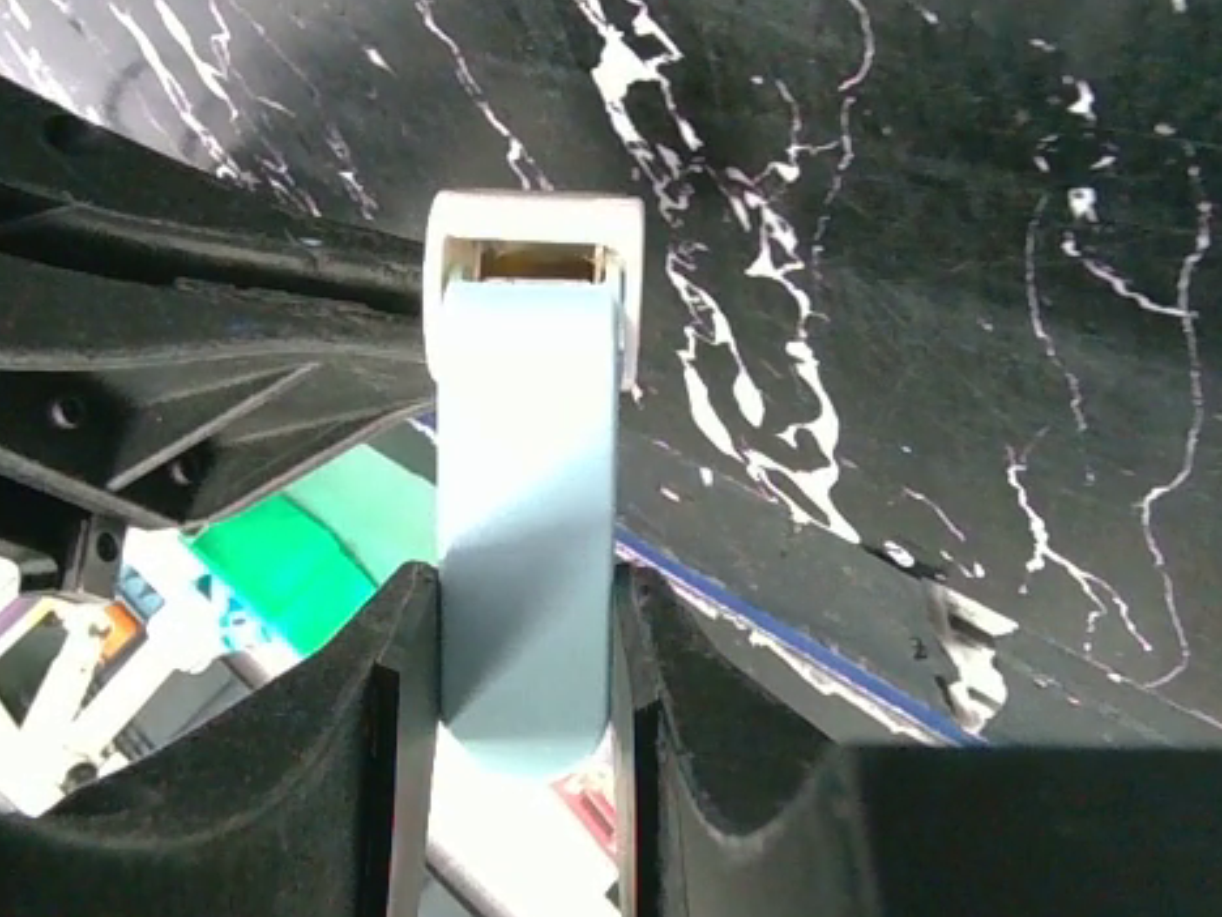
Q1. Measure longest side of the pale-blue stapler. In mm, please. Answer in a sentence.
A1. A ruler laid along the pale-blue stapler would read about 70 millimeters.

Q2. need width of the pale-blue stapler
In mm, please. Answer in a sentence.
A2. The breadth of the pale-blue stapler is about 20 millimeters.

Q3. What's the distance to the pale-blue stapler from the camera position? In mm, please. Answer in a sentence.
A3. The camera is separated from the pale-blue stapler by 125 millimeters.

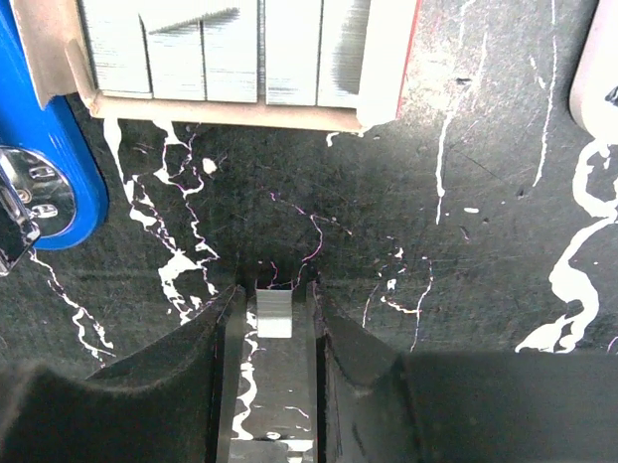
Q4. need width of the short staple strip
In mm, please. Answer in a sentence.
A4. The breadth of the short staple strip is about 13 millimeters.

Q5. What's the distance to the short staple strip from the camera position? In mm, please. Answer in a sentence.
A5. The camera is separated from the short staple strip by 152 millimeters.

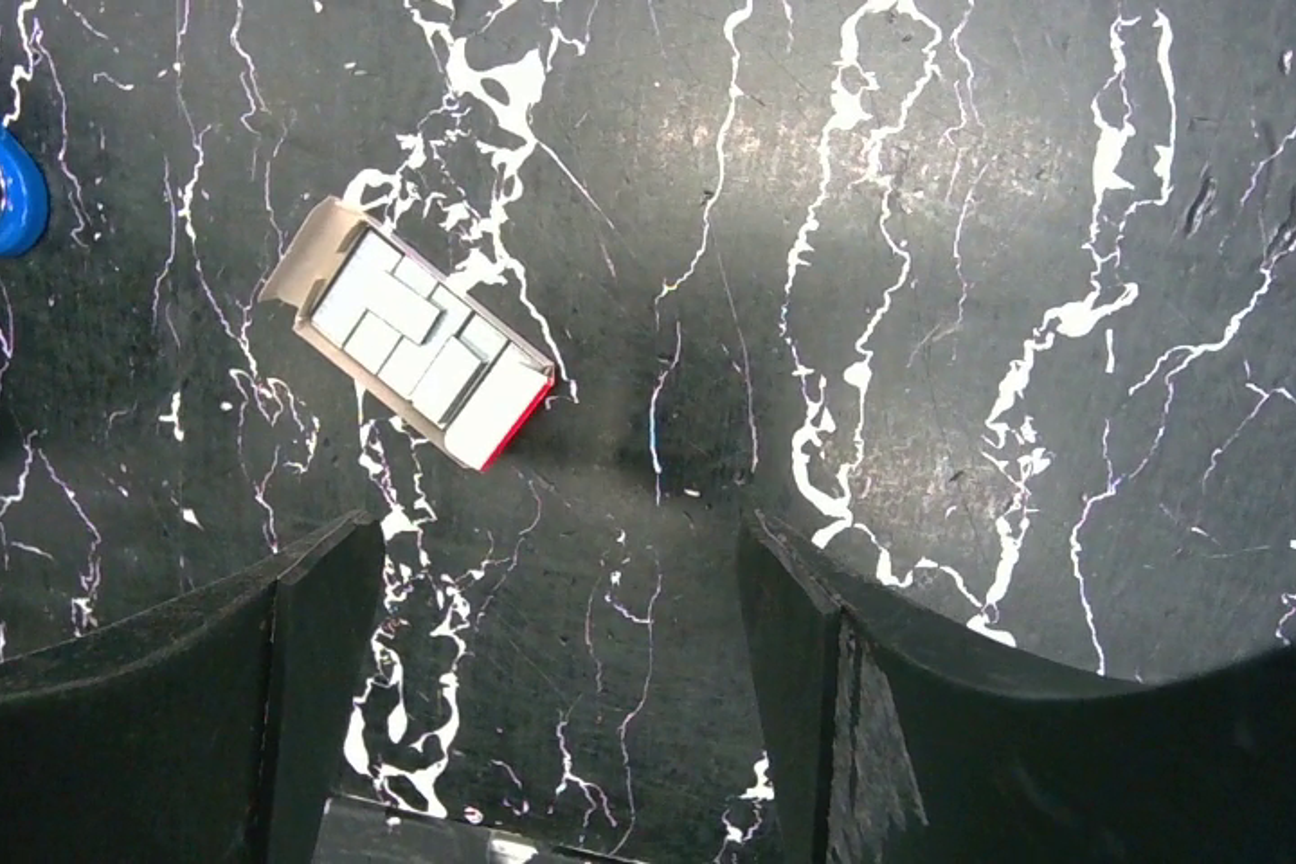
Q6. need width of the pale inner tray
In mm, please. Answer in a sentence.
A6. The breadth of the pale inner tray is about 34 millimeters.

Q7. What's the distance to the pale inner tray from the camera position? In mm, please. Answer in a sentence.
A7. The camera is separated from the pale inner tray by 228 millimeters.

